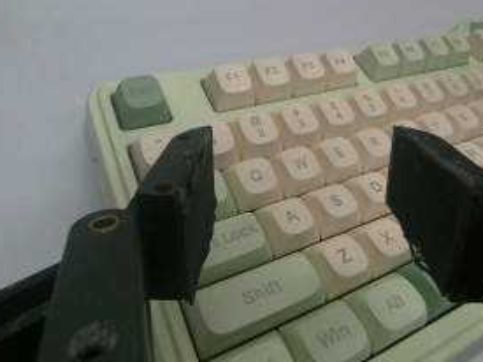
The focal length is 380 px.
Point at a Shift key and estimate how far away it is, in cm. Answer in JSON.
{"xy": [246, 304], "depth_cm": 10.6}
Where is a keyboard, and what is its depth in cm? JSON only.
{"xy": [317, 292], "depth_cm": 11.3}
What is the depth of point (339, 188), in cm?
14.0
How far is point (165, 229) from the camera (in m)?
0.070
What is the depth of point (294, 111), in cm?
15.6
